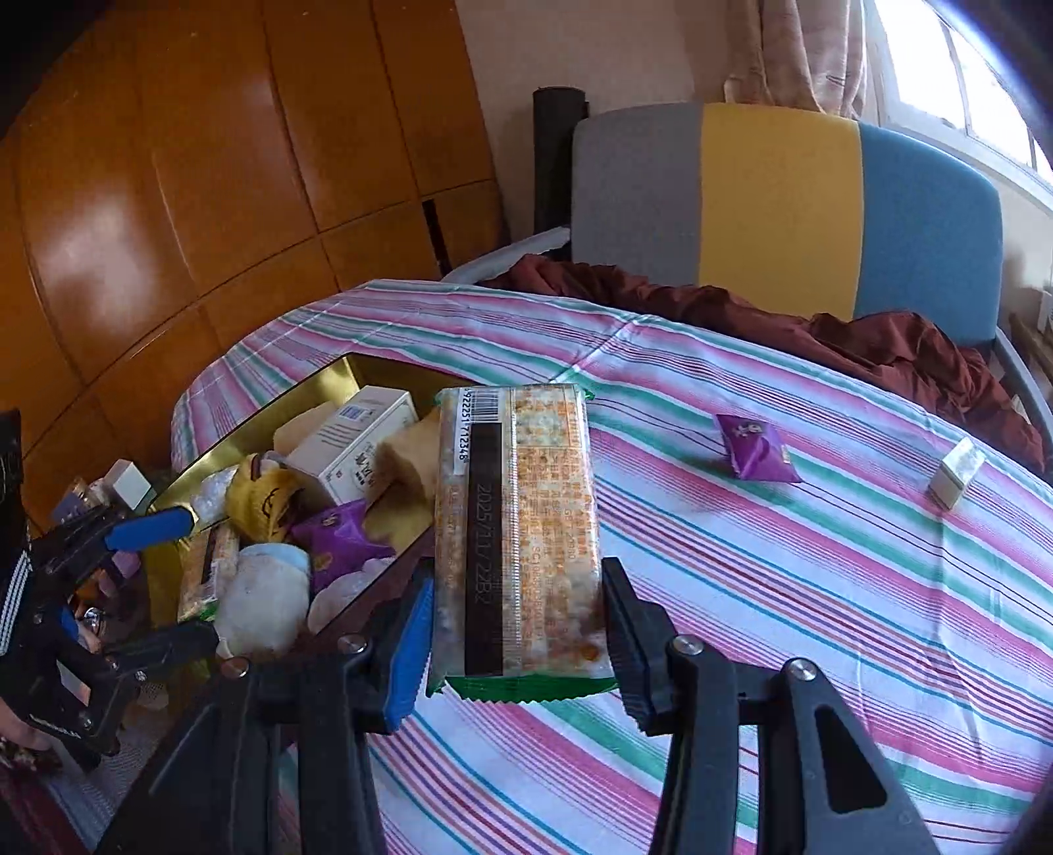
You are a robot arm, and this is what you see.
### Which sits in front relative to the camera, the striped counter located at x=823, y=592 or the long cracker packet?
long cracker packet

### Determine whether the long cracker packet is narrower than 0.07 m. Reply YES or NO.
YES

